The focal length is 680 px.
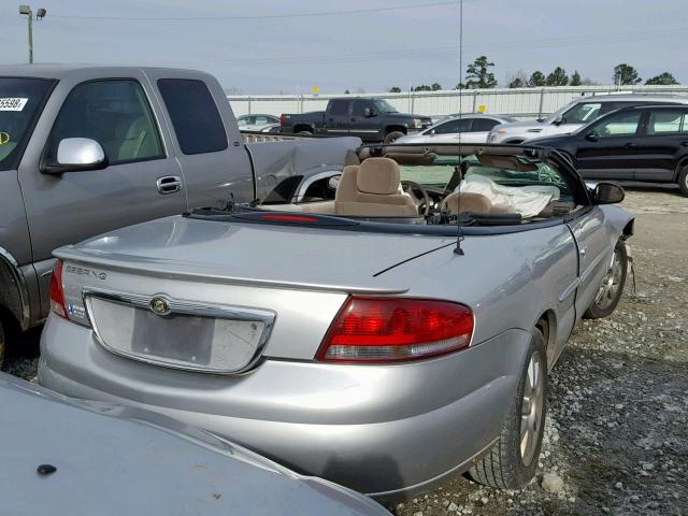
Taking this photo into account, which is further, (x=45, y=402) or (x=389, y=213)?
(x=389, y=213)

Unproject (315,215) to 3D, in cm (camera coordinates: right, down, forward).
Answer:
(-13, -19, 304)

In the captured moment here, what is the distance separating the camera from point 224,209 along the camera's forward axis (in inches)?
137

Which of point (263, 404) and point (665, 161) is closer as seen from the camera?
point (263, 404)

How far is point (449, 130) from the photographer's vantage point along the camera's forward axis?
19.3 m

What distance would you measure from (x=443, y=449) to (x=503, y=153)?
245 cm

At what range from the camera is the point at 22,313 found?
3.80m

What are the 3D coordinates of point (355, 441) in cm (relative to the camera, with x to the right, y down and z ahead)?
(4, 57, 212)

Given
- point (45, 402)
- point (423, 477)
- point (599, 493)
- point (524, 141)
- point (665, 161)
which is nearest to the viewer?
point (45, 402)

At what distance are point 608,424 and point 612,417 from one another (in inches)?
3.4

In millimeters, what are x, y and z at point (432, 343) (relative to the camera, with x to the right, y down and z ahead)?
(290, 279, 2229)

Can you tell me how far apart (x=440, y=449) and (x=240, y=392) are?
2.25ft

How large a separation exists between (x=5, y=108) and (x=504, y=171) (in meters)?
3.21

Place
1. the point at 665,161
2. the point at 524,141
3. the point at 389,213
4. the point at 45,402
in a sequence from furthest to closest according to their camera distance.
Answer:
the point at 524,141, the point at 665,161, the point at 389,213, the point at 45,402

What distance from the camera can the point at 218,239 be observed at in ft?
8.94

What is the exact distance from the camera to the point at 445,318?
2250 millimetres

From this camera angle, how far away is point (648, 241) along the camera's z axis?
869 cm

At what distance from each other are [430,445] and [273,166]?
379 cm

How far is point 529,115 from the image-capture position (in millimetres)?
32156

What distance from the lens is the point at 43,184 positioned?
12.8ft

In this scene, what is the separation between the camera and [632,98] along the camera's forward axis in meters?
15.9

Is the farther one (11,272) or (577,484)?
(11,272)

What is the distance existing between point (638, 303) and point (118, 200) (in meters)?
4.31
